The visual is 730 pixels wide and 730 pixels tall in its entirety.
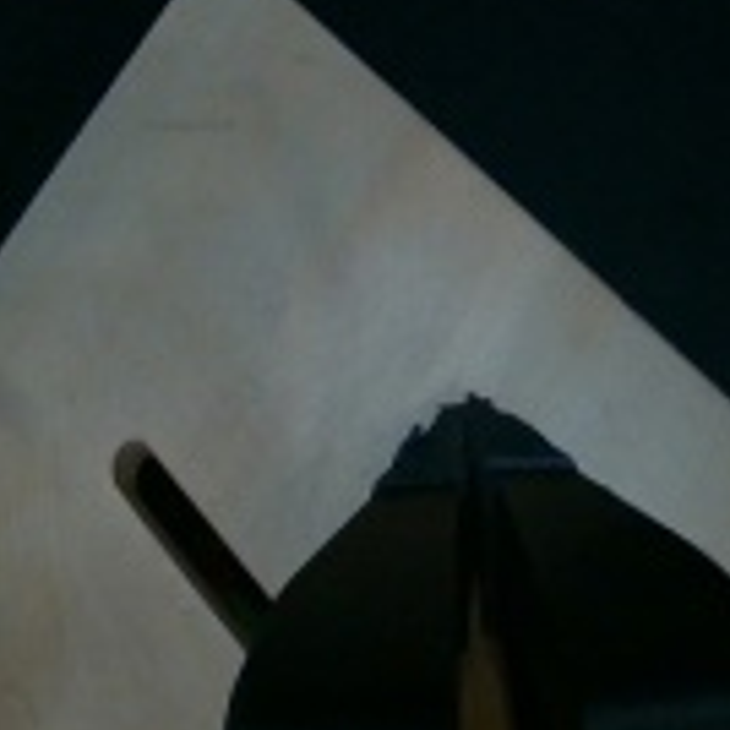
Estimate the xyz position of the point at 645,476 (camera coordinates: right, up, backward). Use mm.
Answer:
(50, -15, -150)

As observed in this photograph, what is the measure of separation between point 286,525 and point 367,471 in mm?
17

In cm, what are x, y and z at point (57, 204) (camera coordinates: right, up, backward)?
(-6.9, 2.7, -19.7)

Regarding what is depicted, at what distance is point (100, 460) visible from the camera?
17.8 cm

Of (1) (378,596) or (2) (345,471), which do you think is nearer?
(1) (378,596)

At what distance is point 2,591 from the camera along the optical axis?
177 millimetres

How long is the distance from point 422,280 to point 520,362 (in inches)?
0.92

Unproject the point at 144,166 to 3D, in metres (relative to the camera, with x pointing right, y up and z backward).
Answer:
(-0.049, 0.033, -0.194)

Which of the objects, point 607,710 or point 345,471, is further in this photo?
point 345,471

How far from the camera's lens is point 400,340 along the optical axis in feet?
0.550

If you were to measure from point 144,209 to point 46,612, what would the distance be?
0.218 ft

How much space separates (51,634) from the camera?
17.1 centimetres

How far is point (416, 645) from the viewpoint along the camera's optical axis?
3.19 inches

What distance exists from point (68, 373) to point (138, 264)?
0.074 ft

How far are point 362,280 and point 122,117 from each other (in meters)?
0.067

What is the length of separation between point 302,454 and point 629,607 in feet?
0.301

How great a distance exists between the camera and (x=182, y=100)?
195 mm

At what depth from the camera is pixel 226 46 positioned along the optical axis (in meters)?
0.195

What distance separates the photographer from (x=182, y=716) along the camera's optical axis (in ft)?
0.523

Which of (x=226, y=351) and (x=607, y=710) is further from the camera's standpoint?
(x=226, y=351)

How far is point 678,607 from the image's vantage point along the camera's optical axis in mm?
82
